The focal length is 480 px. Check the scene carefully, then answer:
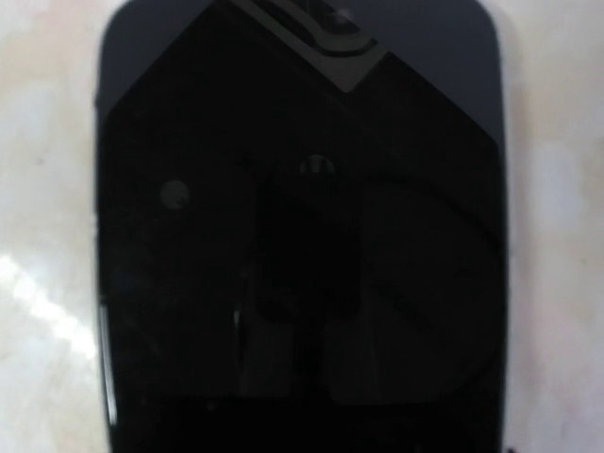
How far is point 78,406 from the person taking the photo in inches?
3.64

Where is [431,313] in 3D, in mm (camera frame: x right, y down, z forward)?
(24, 15, 83)

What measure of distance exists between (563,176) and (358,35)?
1.93 inches

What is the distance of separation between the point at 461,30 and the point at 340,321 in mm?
57

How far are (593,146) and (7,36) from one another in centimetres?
12.1

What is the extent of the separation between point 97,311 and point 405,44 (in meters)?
0.072

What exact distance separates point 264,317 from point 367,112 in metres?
0.039

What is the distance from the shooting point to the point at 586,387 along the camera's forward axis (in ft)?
0.302

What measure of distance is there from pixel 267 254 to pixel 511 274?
4.8 cm

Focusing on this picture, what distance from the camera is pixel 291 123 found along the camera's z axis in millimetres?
80

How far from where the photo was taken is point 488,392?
85 millimetres

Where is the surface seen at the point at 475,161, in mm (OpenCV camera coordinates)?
(31, -11, 81)

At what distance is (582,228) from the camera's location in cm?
8.9

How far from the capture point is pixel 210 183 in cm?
8.1

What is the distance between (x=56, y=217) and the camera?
89 millimetres

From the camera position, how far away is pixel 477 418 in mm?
85

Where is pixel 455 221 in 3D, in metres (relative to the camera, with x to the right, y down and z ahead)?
(0.028, -0.001, 0.082)

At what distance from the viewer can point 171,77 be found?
0.262ft
